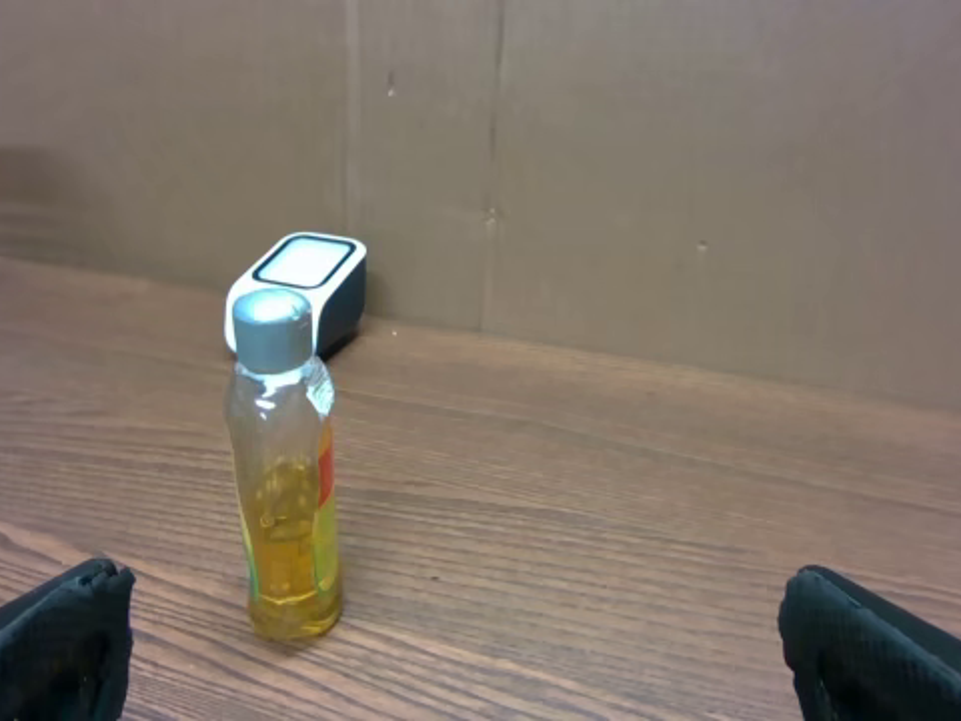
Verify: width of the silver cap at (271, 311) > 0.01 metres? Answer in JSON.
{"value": true}
